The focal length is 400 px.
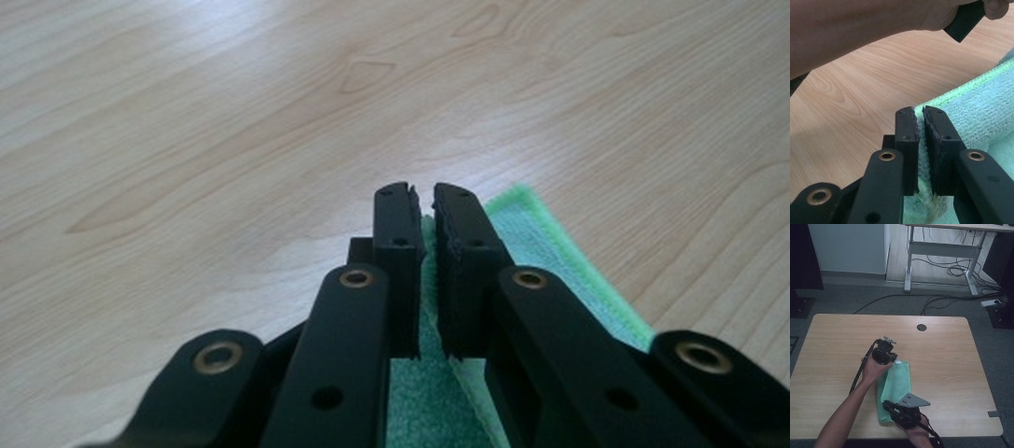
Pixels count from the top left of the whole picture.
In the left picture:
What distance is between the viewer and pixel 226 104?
18.1cm

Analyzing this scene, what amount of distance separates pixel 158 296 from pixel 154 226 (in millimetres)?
28

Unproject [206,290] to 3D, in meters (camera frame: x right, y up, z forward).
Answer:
(-0.070, -0.025, 0.150)

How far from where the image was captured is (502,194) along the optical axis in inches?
6.83

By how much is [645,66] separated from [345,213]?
178 mm

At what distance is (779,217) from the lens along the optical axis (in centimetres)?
18.3

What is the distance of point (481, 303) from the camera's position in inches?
3.43

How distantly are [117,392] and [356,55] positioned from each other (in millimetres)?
171

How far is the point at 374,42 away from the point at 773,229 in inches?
8.07

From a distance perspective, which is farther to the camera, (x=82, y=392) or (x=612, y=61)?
(x=612, y=61)

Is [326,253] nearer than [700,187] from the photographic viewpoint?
Yes

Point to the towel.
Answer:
(550, 253)

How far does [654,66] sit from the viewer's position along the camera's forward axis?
212mm

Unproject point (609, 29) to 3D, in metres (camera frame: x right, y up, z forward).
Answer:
(0.119, 0.106, 0.219)

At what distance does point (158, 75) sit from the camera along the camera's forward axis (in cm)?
18.4

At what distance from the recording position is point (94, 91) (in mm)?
178

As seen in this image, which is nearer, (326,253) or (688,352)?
(688,352)

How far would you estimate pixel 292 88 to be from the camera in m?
0.187
